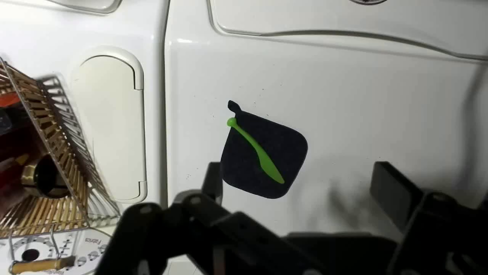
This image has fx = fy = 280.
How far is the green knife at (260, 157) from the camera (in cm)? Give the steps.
Real size ≈ 17.8 cm
Opposite edges: (230, 118), (281, 183)
Size in pixels = sqrt((281 - 230)^2 + (183 - 118)^2) = 83 px
Distance from the camera = focal length * real size / size in pixels = 280 * 17.8 / 83 = 60.0 cm
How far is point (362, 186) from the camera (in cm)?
59.8
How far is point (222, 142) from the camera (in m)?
0.573
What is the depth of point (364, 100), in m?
0.524
